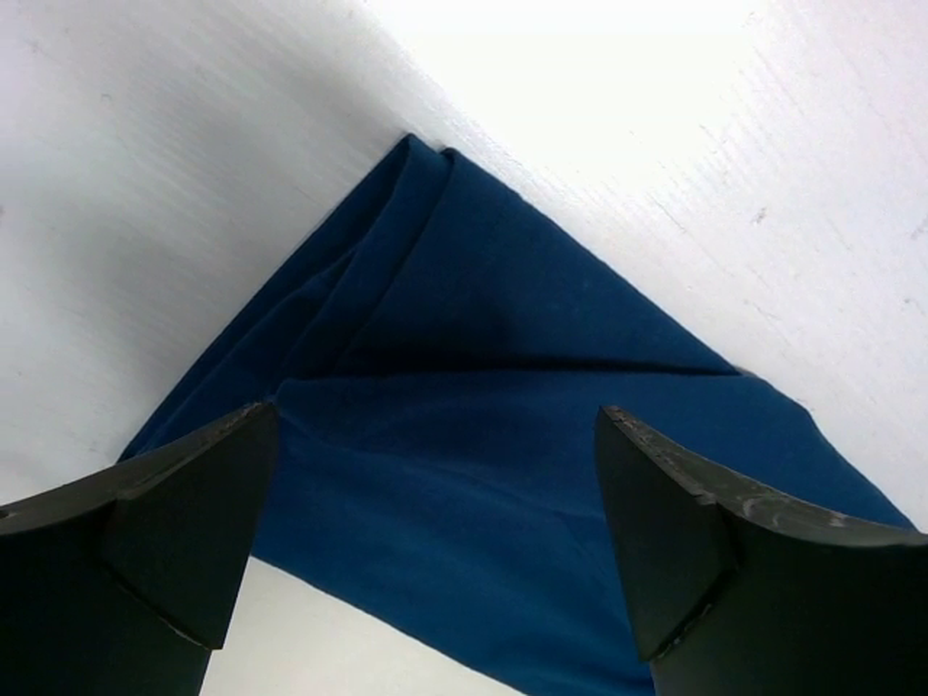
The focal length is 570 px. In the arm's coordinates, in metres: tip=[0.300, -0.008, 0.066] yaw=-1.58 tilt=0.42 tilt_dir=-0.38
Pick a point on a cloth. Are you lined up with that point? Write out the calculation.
Cloth: pixel (440, 347)
Spot straight below the gripper: (415, 337)
Gap right in the image ≈ 0.008 m
Gap up in the image ≈ -0.005 m
Image right, in the arm's axes = (cos(yaw), sin(yaw)) = (cos(-1.58), sin(-1.58)) = (-0.009, -1.000)
Image up, in the arm's axes = (-sin(yaw), cos(yaw)) = (1.000, -0.009)
Move = gap right × image right + gap up × image up = 0.008 × (-0.009, -1.000) + (-0.005) × (1.000, -0.009) = (-0.005, -0.008) m
Target = tip + move = (0.300, -0.008) + (-0.005, -0.008) = (0.295, -0.016) m
Distance to move = √((-0.005)² + (-0.008)²) = 0.009 m
Lined up (within 0.02 m)? 0.009 < 0.02, so yes
